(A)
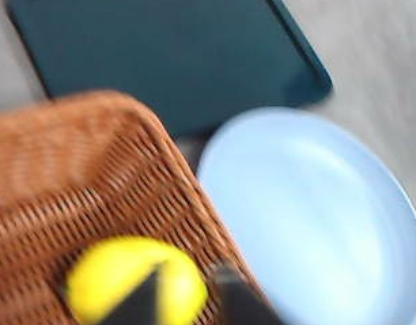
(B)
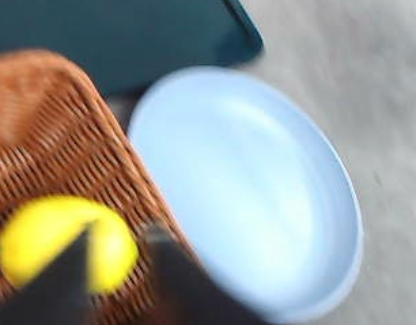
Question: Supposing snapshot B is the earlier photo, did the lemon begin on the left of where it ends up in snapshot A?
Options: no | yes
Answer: yes

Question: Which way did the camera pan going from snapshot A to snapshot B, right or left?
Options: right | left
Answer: right

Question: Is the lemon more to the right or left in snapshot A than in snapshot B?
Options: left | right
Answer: right

